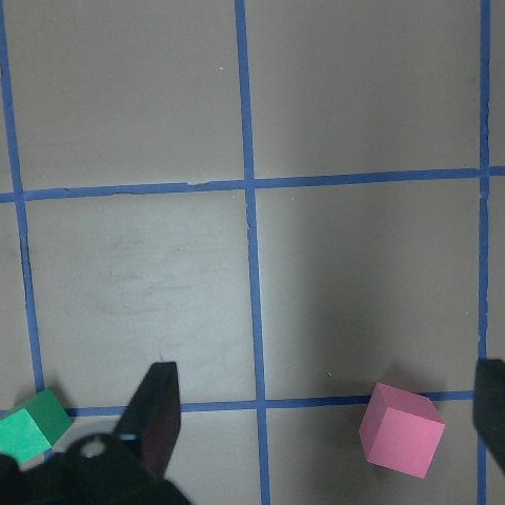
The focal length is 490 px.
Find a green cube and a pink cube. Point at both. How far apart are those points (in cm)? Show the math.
Green cube: pixel (28, 423), depth ≈ 49.2 cm
Pink cube: pixel (400, 437), depth ≈ 47.0 cm
Offset across the image ≈ 36.7 cm
Depth offset = 49.2 − 47.0 = 2.2 cm
Total distance = √(offset across the image² + depth offset²) = √(36.7² + 2.2²) = 36.8 cm
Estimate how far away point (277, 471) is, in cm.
54.0
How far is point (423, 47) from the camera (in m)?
0.48
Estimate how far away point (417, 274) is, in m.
0.51
